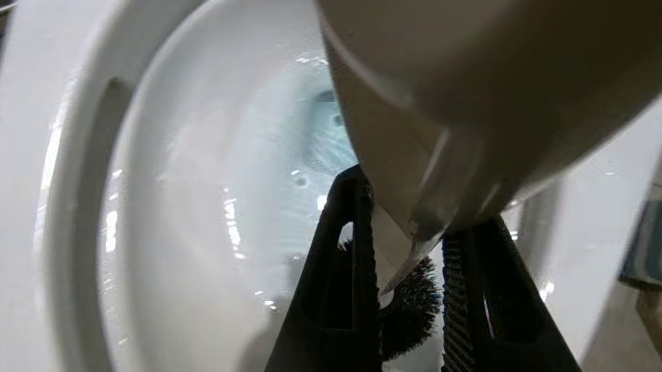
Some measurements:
If you stretched a string from the surface at (153, 100) straight to the surface at (283, 148), how long would it be?
=> 12.9 centimeters
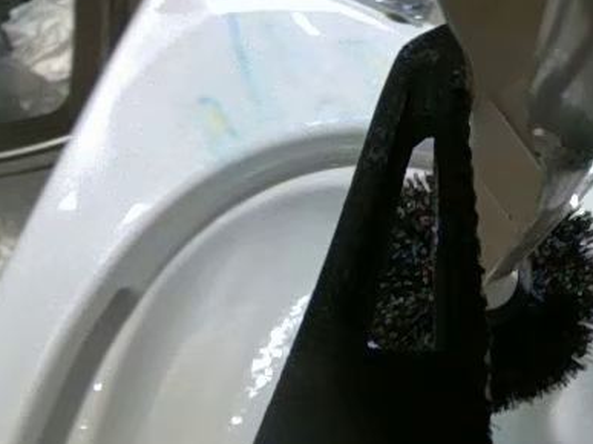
If you stretched a string from the surface at (190, 299) straight to the surface at (287, 186), how long would it be?
=> 8.8 centimeters
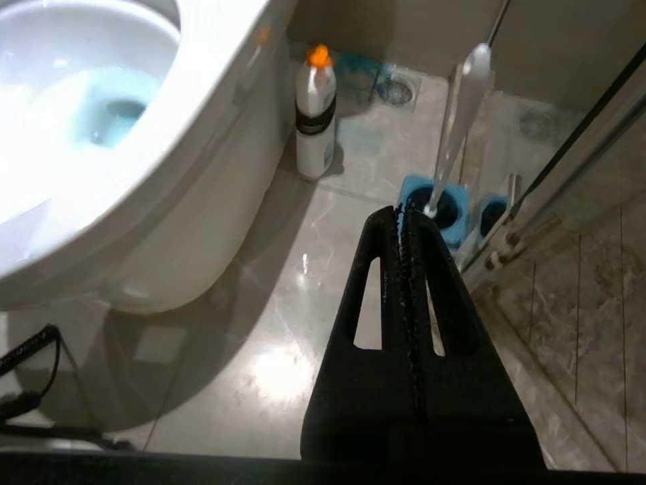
If you stretched a string from the surface at (374, 36) straight to the surface at (2, 65), how long would it be?
=> 67.2 centimeters
